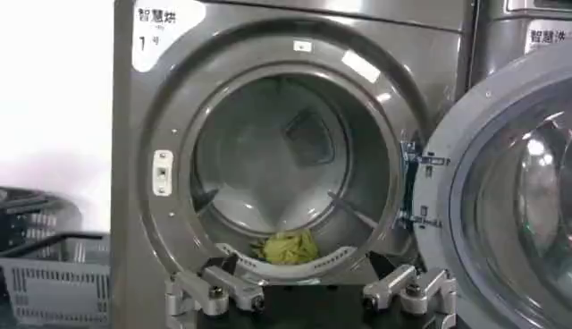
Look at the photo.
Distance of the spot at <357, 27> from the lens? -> Around 20.1 centimetres.
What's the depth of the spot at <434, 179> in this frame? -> Somewhere near 19.4 centimetres.
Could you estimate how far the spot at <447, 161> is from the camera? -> About 19.0 centimetres.
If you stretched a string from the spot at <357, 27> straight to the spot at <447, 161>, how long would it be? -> Somewhere around 10.8 centimetres.
